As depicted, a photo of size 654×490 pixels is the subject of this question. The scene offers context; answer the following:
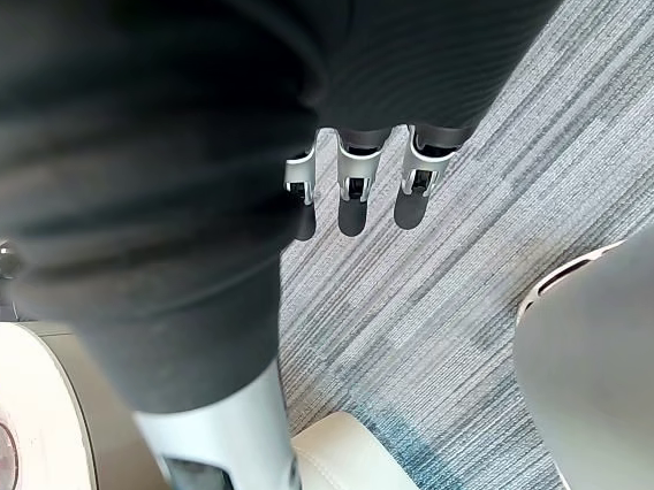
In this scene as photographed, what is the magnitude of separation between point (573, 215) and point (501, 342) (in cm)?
20.2

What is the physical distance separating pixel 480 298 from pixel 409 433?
0.247 m

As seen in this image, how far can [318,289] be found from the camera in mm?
637

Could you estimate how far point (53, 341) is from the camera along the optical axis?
0.638 meters

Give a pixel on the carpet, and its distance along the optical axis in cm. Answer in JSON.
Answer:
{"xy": [516, 176], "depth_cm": 50.9}

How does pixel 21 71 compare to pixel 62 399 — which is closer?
pixel 21 71

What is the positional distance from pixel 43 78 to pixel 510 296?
56.0 centimetres

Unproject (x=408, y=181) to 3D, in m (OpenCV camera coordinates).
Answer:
(0.037, -0.029, 0.156)

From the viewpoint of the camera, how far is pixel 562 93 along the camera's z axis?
49.1cm

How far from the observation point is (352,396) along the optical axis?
59.5cm

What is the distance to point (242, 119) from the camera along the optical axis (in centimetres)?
4.7

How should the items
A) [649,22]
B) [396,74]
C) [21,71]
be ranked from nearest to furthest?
[21,71] → [396,74] → [649,22]

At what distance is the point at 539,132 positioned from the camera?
1.641ft

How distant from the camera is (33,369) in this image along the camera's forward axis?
0.580m

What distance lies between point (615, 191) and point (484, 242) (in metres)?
0.170

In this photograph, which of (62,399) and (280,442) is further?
(62,399)

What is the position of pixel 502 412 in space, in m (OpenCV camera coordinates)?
(0.257, 0.245, 0.497)

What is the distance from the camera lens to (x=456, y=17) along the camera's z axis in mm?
56
